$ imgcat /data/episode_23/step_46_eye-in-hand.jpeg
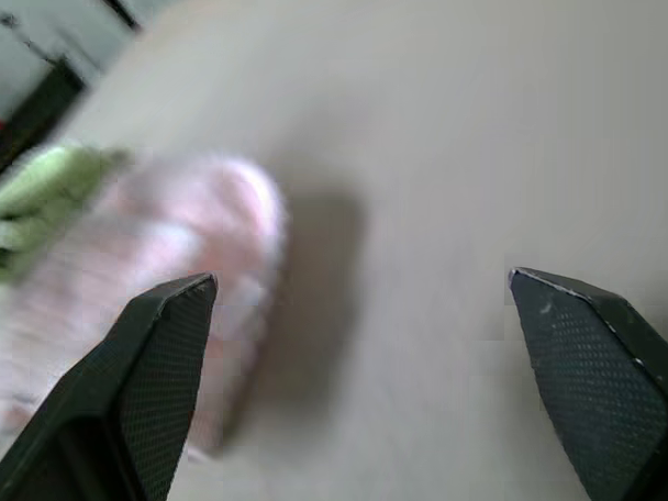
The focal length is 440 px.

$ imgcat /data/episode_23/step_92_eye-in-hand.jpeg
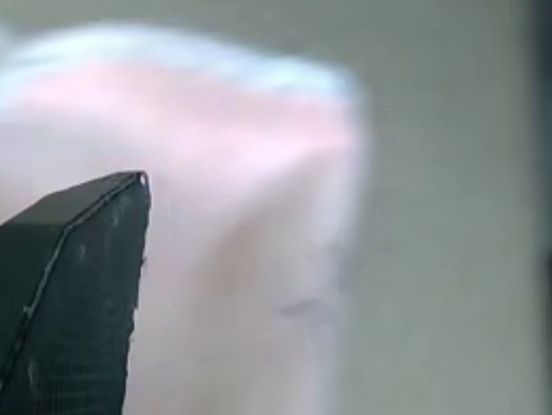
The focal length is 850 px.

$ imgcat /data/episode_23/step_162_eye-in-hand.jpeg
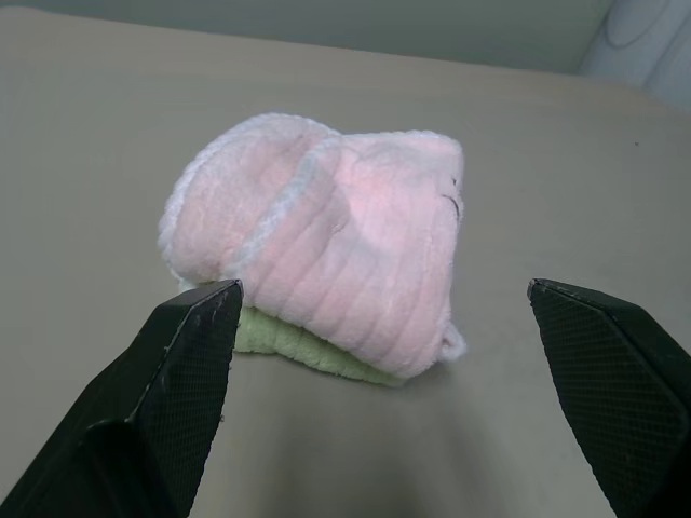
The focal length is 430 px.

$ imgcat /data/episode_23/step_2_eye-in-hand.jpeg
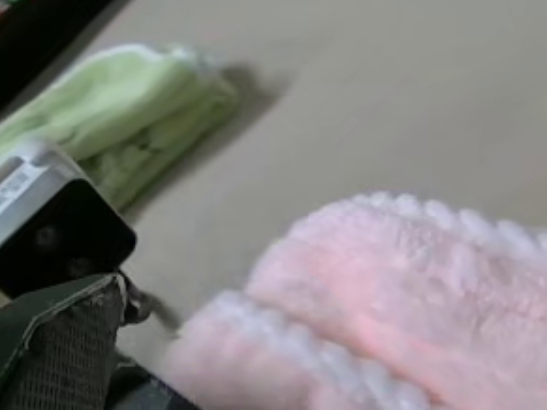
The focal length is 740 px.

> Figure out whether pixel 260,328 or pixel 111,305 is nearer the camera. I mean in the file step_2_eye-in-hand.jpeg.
pixel 111,305
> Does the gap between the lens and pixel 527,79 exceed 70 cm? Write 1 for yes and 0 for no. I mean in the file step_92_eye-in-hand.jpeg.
0
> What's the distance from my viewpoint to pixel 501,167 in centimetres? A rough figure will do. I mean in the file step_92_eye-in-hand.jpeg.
Estimated at 29 cm.
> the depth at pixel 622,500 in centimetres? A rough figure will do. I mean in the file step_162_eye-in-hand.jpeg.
The depth is 7 cm.
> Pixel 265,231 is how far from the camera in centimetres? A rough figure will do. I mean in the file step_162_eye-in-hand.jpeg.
18 cm from the camera.
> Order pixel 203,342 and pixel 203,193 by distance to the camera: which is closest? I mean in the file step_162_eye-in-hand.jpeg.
Looks like pixel 203,342.
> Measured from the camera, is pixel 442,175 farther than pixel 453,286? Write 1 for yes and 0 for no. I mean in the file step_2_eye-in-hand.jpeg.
1
